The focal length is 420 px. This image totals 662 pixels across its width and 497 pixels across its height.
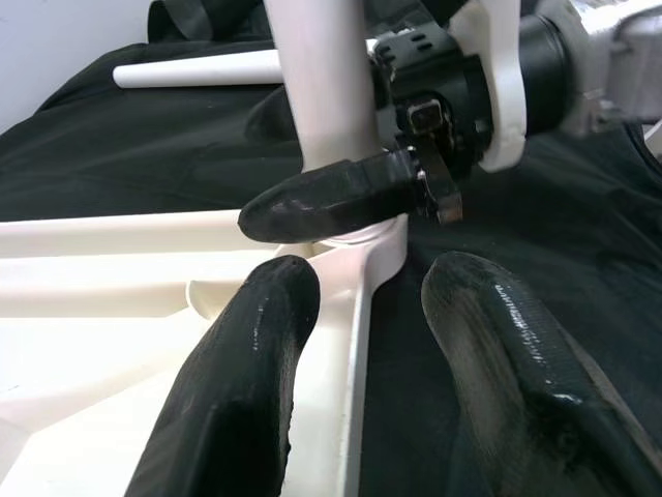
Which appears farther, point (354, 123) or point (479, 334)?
point (354, 123)

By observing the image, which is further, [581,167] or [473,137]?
[581,167]

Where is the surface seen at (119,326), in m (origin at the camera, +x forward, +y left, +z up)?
(0.237, 0.121, -0.043)

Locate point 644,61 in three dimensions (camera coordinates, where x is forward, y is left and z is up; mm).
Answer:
(148, -108, 65)

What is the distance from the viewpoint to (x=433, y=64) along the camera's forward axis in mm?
155

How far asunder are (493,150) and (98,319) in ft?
0.739

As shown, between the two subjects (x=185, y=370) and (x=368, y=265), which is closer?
(x=185, y=370)

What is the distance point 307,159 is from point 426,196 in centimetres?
6.5

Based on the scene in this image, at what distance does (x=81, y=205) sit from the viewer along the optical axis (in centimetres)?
36.3

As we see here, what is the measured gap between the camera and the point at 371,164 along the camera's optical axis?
15.9cm

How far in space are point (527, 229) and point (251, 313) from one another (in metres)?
0.231

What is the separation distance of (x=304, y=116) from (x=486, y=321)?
0.138 meters

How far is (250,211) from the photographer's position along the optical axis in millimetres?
172

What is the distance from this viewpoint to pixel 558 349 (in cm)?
6.2

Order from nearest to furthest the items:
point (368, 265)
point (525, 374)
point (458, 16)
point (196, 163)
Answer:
point (525, 374) → point (458, 16) → point (368, 265) → point (196, 163)

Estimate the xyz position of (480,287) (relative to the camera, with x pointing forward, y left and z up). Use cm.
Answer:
(7.4, -2.5, -0.7)

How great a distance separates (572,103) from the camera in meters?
0.166

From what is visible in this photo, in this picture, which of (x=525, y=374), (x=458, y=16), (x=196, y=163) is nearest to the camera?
(x=525, y=374)

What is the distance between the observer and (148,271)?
22.6cm

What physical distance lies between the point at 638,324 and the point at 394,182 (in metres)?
0.156

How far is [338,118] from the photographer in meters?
0.179

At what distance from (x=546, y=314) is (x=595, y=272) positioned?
199 mm

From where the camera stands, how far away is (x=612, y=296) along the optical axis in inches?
8.85
